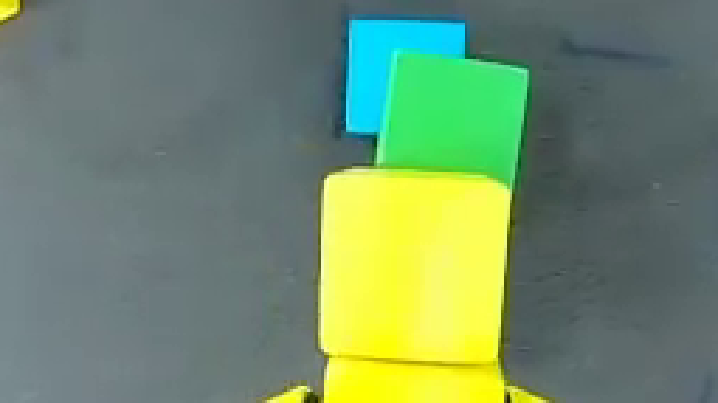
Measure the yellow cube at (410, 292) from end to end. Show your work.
Actual size ≈ 3.0 cm
Opposite edges: (407, 358), (418, 172)
Apparent size = √((418 − 407)² + (358 − 172)²) = 186 px
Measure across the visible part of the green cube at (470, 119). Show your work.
Actual size ≈ 2.9 cm
Opposite edges: (387, 105), (523, 128)
Apparent size = √((523 − 387)² + (128 − 105)²) = 138 px
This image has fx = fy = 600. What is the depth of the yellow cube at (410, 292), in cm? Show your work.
Depth = focal length × actual size / apparent size = 600 × 3.0 / 186 = 9.7 cm
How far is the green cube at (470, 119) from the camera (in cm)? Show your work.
Depth = focal length × actual size / apparent size = 600 × 2.9 / 138 = 12.6 cm
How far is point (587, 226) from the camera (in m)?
0.18
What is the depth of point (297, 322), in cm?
18.4
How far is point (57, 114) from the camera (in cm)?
18.0
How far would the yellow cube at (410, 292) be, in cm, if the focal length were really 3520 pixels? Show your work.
Depth = focal length × actual size / apparent size = 3520 × 3.0 / 186 = 56.8 cm
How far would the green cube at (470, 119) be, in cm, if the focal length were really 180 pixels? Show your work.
Depth = focal length × actual size / apparent size = 180 × 2.9 / 138 = 3.8 cm
